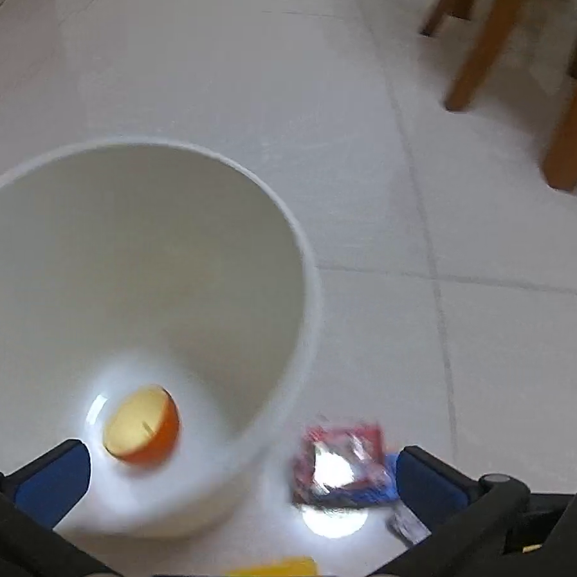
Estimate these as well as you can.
Q: With an aperture of 5 inches, is the gripper too narrow for the orange peel?
A) No
B) Yes
A: A
Q: Select right or left: which way should the white bin at (133,231) move to be centred horizontally in this photo?
A) right
B) left
A: A
Q: On the screen, which way vertically is the orange peel from the white bin at (133,231)? Up or down?
A) down
B) up
A: A
